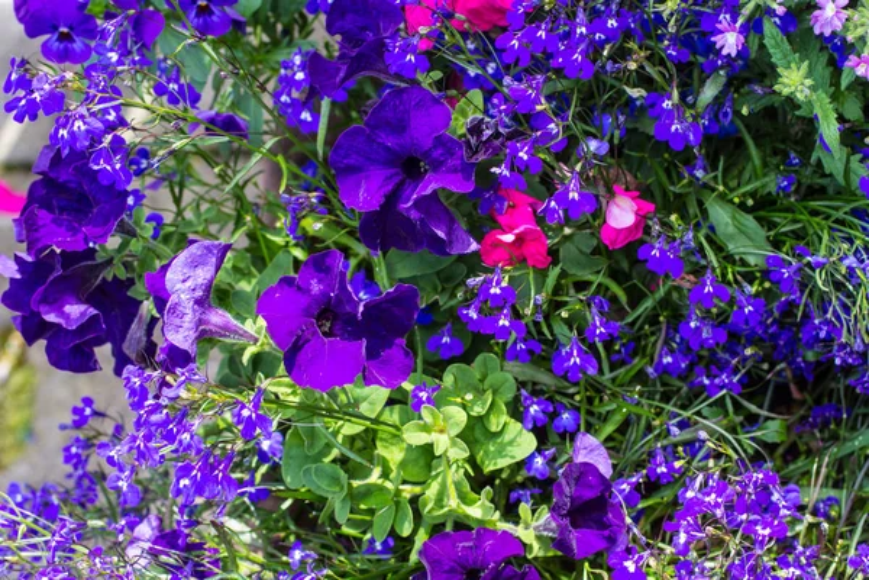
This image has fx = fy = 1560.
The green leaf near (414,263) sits 0.725 m from the camera.
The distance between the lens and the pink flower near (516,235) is 0.701 m.
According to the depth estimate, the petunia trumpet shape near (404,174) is 0.692 m from the camera.
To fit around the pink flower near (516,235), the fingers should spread 0.032 m.
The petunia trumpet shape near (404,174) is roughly 0.070 m across.
